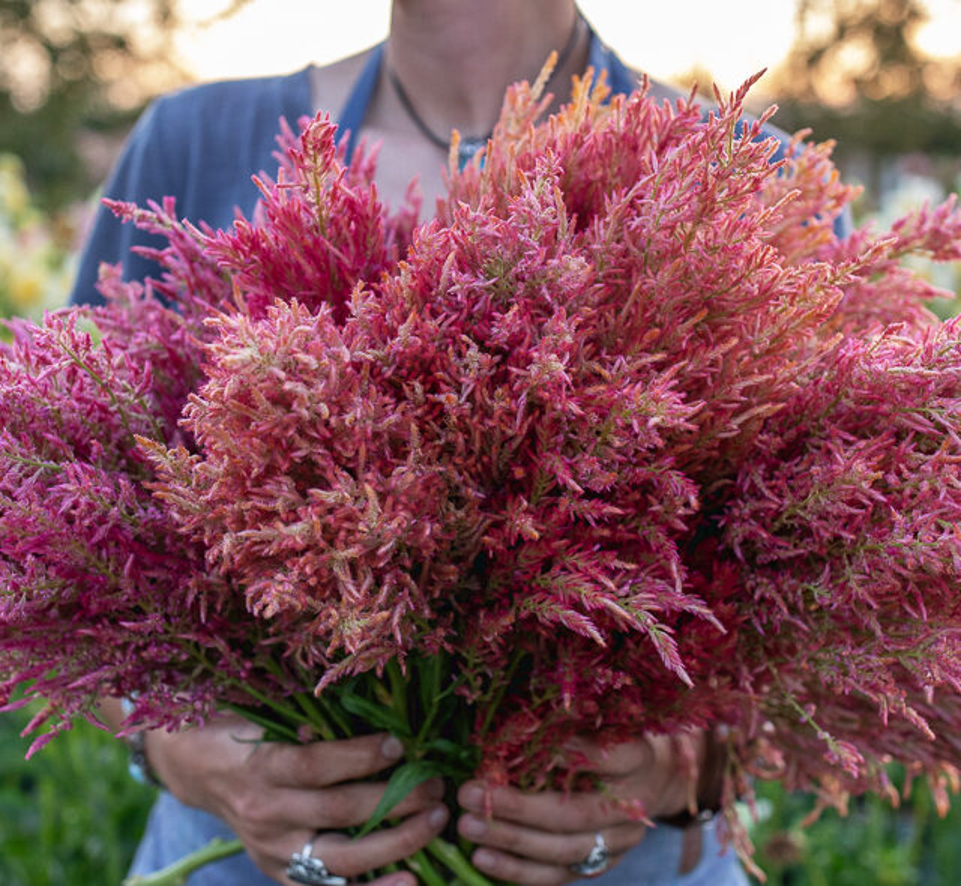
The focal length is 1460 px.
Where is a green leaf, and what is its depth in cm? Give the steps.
Location: (401, 789)
Edges: (355, 835), (430, 760)
Size in pixels = sqrt((430 - 355)**2 + (835 - 760)**2) = 106 px
Real size ~ 5.9 cm
Depth = focal length * real size / size in pixels = 1460 * 5.9 / 106 = 81.3 cm
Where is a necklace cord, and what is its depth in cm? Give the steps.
Location: (484, 138)
Edges: (412, 122), (575, 45)
Size in pixels = sqrt((575 - 412)**2 + (122 - 45)**2) = 180 px
Real size ~ 13.3 cm
Depth = focal length * real size / size in pixels = 1460 * 13.3 / 180 = 107.9 cm
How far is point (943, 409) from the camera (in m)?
0.694
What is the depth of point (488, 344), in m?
0.680
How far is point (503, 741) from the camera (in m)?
0.788
